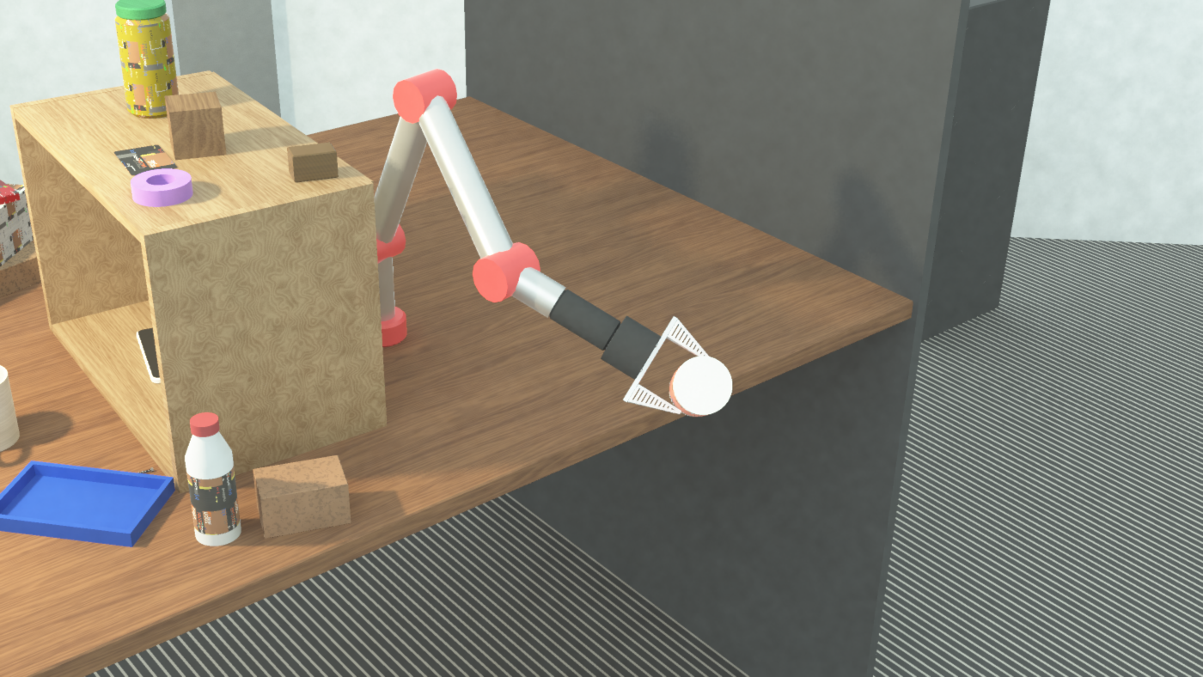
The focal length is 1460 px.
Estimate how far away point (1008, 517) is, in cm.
327.9
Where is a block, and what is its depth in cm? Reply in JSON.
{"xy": [195, 125], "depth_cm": 172.9}
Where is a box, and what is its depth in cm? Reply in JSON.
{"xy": [302, 496], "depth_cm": 162.2}
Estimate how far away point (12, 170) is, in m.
4.726
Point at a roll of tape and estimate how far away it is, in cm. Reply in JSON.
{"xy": [161, 187], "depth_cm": 161.6}
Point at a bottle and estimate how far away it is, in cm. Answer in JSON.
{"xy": [700, 387], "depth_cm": 162.6}
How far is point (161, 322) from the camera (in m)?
1.601
